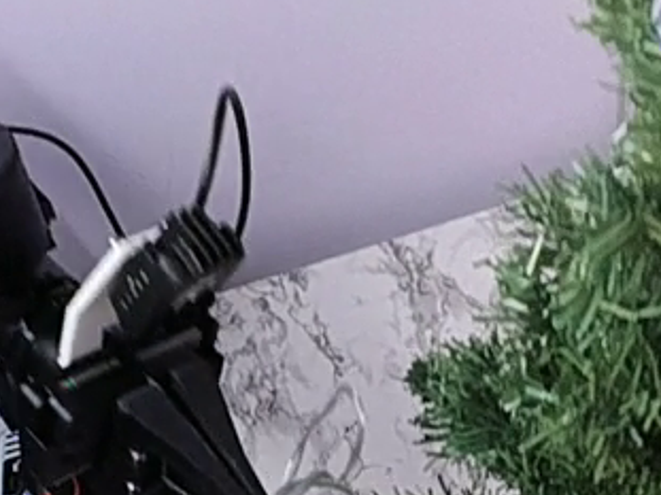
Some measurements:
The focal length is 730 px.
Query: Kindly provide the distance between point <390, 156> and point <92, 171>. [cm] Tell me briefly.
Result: ~34.2 cm
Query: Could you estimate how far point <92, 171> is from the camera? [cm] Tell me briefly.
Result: Close to 75.5 cm.
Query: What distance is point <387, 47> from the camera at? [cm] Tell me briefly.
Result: Roughly 78.8 cm from the viewpoint.
